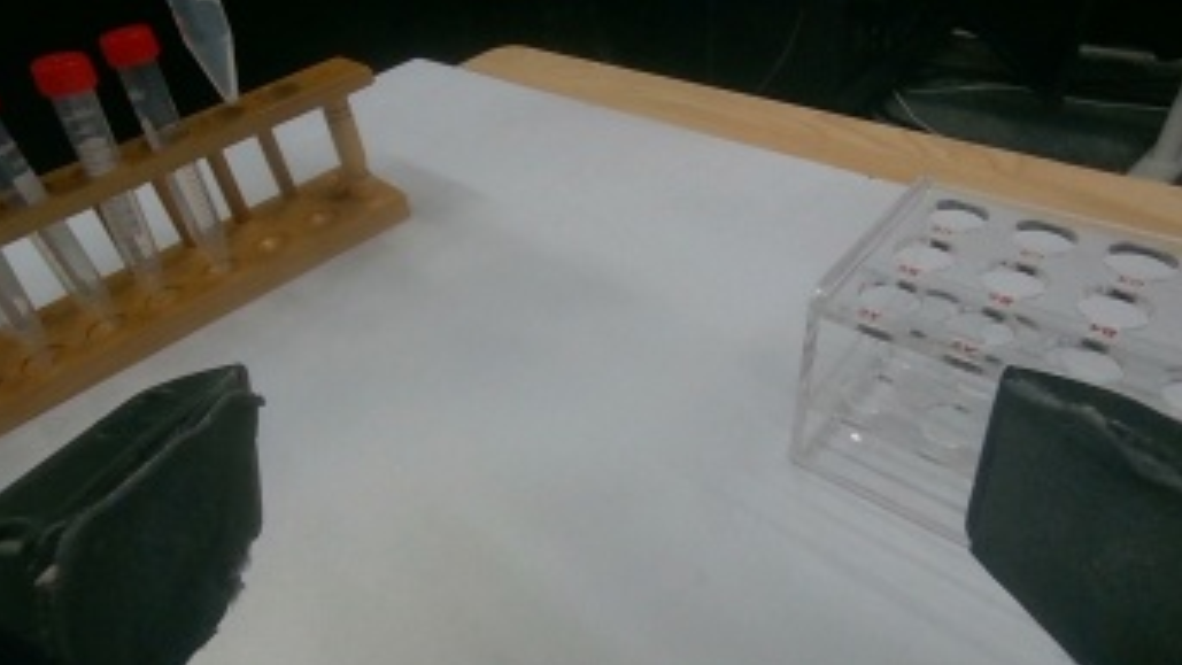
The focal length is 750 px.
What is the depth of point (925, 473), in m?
0.245
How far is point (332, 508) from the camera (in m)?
0.273
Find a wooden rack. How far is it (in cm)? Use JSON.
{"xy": [325, 211], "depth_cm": 41.8}
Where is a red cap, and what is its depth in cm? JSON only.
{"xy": [63, 70], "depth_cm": 29.4}
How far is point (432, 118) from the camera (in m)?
0.529
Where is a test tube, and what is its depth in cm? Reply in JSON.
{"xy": [129, 43], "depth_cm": 31.4}
